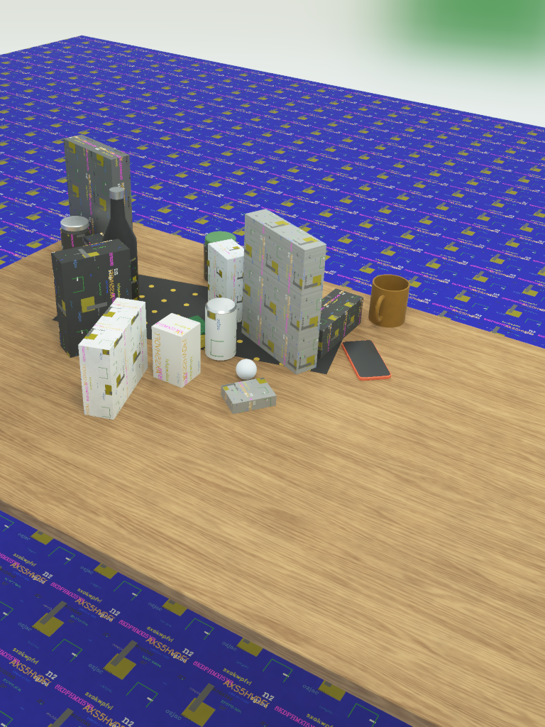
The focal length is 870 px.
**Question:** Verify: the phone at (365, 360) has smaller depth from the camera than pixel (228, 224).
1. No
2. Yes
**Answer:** 2.

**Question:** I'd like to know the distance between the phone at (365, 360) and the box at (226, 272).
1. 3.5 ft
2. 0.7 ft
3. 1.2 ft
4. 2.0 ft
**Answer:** 3.

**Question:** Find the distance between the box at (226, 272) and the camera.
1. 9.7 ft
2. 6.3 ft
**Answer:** 2.

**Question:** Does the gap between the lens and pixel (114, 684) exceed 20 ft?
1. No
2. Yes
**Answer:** 1.

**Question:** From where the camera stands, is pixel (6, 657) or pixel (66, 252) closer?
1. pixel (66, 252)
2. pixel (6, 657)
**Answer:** 1.

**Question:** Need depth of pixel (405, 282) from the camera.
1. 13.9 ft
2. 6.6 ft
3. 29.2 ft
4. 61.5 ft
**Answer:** 2.

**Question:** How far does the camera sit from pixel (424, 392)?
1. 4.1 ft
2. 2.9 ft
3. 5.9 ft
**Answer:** 3.

